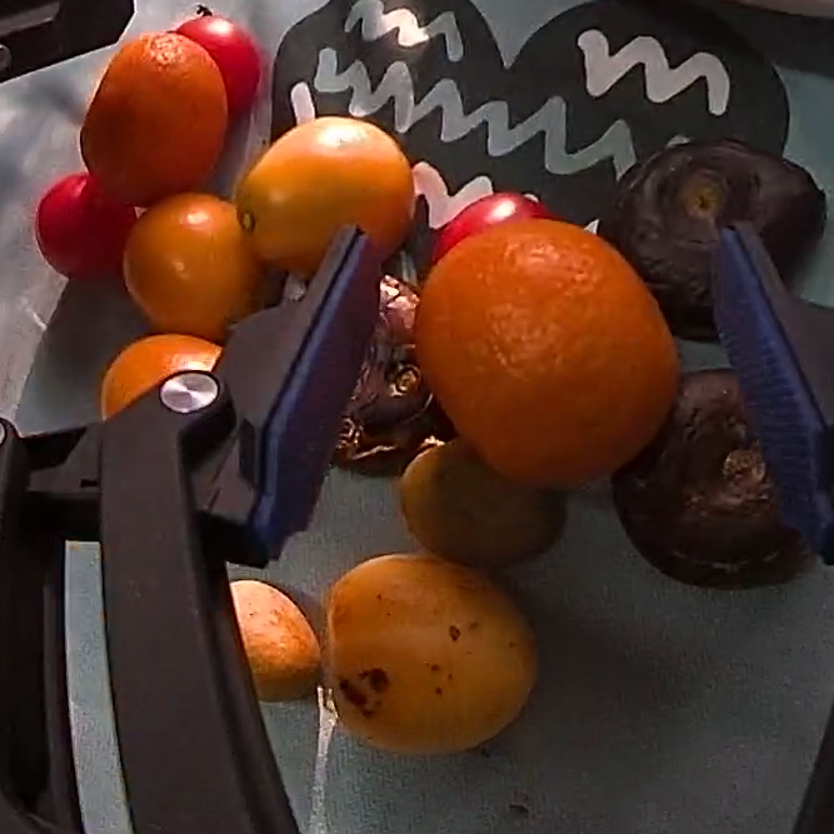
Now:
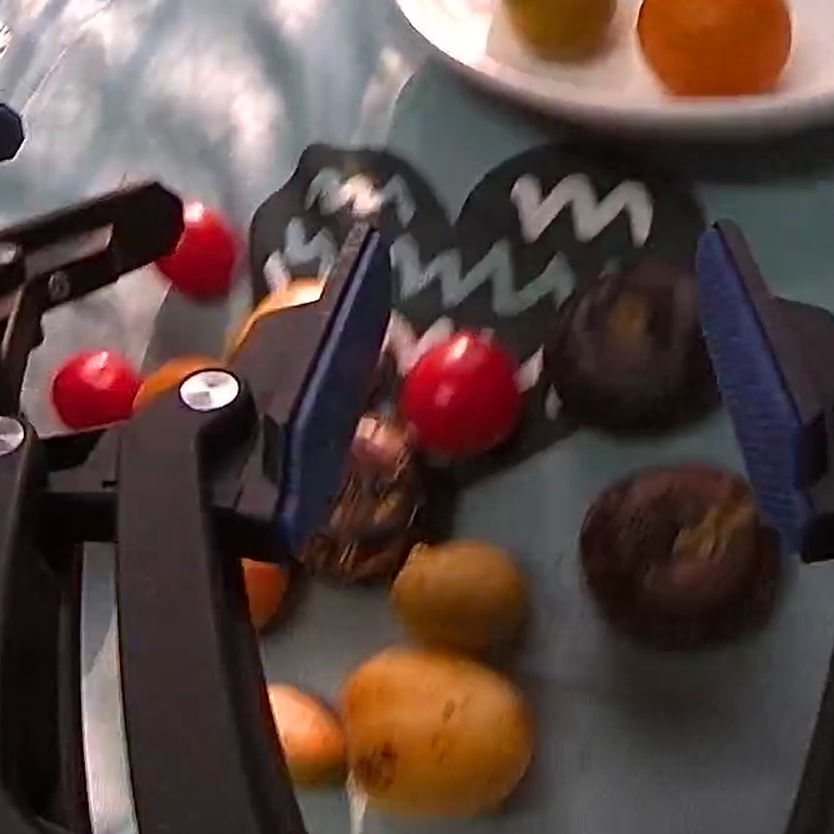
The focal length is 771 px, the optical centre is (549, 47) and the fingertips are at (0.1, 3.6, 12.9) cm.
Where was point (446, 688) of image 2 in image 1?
[451, 608]
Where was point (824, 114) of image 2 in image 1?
out of view
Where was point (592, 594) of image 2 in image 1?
[622, 517]
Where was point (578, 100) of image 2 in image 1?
out of view
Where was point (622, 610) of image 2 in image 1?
[654, 537]
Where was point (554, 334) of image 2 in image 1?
[614, 206]
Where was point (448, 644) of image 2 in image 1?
[456, 557]
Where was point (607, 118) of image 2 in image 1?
out of view
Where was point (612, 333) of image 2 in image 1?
[683, 213]
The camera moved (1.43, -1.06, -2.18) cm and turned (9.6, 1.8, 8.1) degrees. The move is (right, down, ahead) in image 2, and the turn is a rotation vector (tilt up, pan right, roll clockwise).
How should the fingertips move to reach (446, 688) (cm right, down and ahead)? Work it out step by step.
Match in image 1: (451, 608)
Lens distortion: too large to triangulate
Depth by eye ≈ 10.3 cm
Right of the camera ≈ -1.9 cm
Down from the camera ≈ 11.7 cm
Offset = (right, down, depth) - fingertips = (-1.9, 11.7, 10.3) - (0.1, 3.6, 12.9) = (-2.0, 8.1, -2.6) cm
Between the fingers? no
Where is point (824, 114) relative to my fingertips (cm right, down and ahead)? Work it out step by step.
Match in image 1: out of view, so can't triangulate
Depth by eye ≈ 18.8 cm
Right of the camera ≈ 7.0 cm
Down from the camera ≈ 1.7 cm
Offset = (right, down, depth) - fingertips = (7.0, 1.7, 18.8) - (0.1, 3.6, 12.9) = (6.9, -1.9, 5.9) cm
Between the fingers? no
